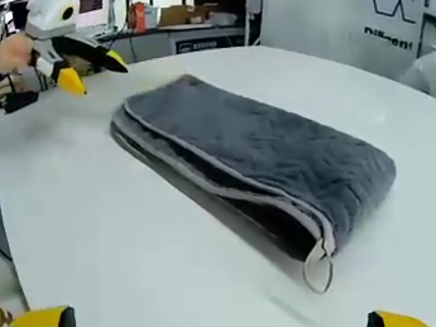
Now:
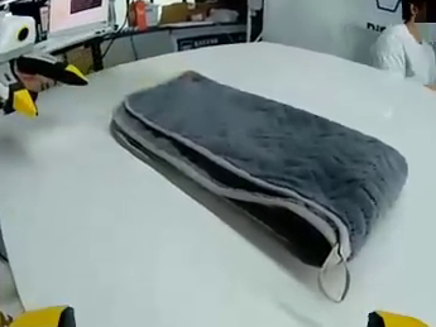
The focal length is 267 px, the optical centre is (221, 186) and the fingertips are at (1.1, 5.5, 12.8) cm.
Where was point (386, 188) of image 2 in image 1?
[373, 188]
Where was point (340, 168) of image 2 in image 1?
[328, 169]
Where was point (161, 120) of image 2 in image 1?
[159, 122]
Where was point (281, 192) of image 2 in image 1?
[270, 191]
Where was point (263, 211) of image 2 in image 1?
[254, 209]
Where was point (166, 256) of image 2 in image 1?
[162, 251]
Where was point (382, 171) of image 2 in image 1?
[369, 172]
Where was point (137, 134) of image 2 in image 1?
[136, 135]
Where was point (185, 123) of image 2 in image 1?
[182, 125]
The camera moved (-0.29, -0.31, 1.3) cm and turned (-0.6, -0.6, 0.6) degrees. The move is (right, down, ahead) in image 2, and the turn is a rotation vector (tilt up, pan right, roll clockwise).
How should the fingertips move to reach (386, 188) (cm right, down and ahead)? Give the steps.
Same point in image 1: (373, 188)
Lens distortion: too large to triangulate
Depth by eye ≈ 18.9 cm
Right of the camera ≈ 13.5 cm
Down from the camera ≈ 0.1 cm
Offset = (right, down, depth) - fingertips = (13.5, 0.1, 18.9) - (1.1, 5.5, 12.8) = (12.4, -5.4, 6.1) cm
If I closed now, would that point be between the fingertips? no
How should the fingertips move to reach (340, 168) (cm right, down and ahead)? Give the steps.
Same point in image 1: (328, 169)
Lens distortion: too large to triangulate
Depth by eye ≈ 21.2 cm
Right of the camera ≈ 10.1 cm
Down from the camera ≈ -1.5 cm
Offset = (right, down, depth) - fingertips = (10.1, -1.5, 21.2) - (1.1, 5.5, 12.8) = (9.0, -7.0, 8.4) cm
If I closed now, would that point be between the fingertips? no
